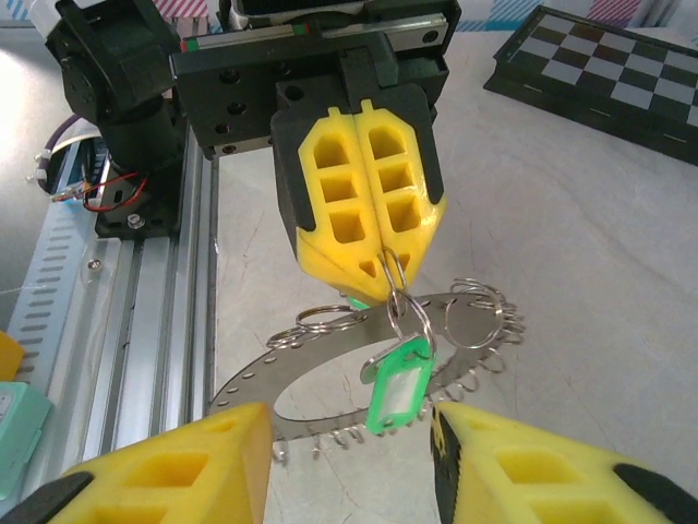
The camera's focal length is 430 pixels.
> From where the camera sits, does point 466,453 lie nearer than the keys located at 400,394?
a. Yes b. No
a
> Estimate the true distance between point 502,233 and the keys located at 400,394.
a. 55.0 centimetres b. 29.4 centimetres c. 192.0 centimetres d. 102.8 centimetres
b
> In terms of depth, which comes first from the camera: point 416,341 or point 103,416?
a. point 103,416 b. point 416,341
b
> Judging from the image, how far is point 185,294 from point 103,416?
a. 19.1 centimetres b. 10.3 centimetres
b
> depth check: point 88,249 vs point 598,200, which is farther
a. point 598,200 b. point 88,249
a
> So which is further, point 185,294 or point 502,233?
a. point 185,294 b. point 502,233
b
